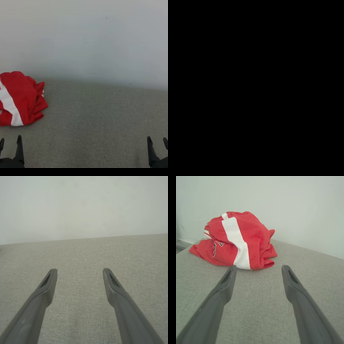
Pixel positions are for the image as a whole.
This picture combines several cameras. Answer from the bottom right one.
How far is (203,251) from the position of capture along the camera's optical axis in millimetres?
286

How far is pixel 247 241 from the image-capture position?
27.0 centimetres

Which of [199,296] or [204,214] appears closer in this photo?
[199,296]

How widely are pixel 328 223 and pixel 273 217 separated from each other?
0.268 m

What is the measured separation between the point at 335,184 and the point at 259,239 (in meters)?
0.454

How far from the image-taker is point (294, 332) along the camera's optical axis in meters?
0.194

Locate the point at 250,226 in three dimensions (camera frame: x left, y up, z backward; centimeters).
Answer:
(2.5, 8.8, -29.1)

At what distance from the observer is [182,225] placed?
73.9 centimetres

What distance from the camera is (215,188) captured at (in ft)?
1.868

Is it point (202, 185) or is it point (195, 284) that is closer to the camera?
point (195, 284)

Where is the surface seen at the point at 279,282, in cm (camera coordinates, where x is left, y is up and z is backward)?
(-4.6, -5.1, -26.7)

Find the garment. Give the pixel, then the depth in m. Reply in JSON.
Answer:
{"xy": [239, 239], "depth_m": 0.266}

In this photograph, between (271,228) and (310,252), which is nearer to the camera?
(310,252)

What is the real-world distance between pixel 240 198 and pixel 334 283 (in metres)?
0.554

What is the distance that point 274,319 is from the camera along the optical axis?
0.204m

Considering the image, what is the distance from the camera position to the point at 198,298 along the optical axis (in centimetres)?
21.0

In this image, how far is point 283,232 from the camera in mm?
616

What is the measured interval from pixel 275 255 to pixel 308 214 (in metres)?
0.346
